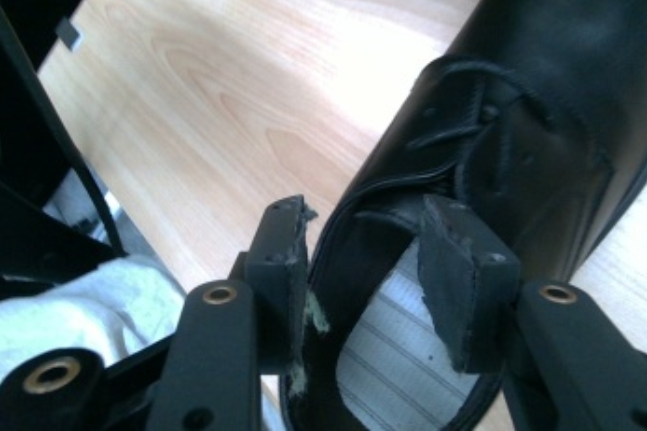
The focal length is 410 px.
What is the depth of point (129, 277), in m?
0.34
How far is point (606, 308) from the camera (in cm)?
18.3
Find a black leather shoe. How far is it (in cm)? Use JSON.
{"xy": [528, 131], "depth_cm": 13.4}
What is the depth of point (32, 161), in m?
1.19
